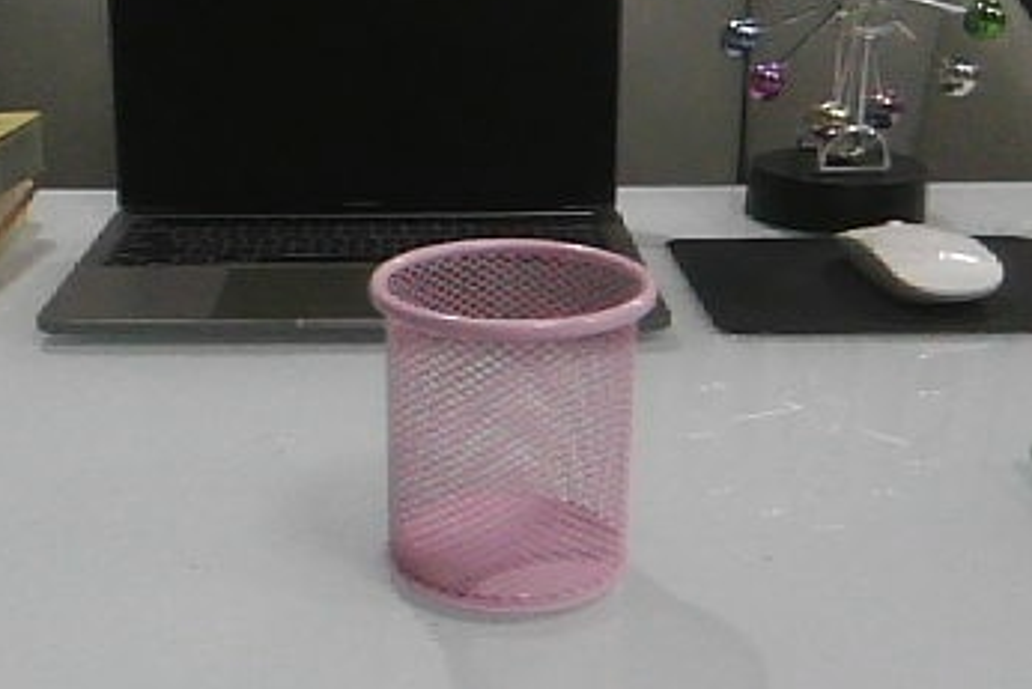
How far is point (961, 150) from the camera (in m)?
1.058
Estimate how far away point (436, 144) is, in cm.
87.7
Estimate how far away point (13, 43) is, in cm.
124.3
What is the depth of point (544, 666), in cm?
44.4
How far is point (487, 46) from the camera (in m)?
0.864
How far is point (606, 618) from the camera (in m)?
0.465
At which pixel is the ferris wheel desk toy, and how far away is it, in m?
(842, 180), 0.868 m
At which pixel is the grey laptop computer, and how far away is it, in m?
(332, 67), 0.869 m
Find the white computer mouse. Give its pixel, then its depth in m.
(923, 260), 0.733 m
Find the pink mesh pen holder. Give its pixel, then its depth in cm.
(511, 362), 42.7 cm
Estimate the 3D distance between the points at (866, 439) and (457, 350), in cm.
23.6
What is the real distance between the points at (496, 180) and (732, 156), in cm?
33.1
